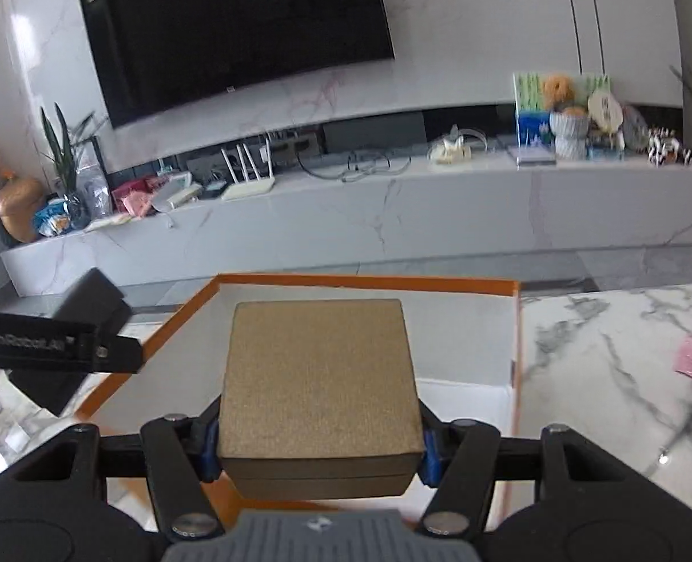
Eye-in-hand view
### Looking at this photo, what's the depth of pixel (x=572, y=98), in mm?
It's roughly 1372 mm from the lens.

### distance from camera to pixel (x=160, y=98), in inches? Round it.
About 58 in.

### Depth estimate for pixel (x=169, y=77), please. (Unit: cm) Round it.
I'd say 143 cm.

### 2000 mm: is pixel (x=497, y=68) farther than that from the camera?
no

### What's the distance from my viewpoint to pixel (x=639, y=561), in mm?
I'd say 40 mm.

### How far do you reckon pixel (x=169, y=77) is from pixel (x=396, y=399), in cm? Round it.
Approximately 171 cm.

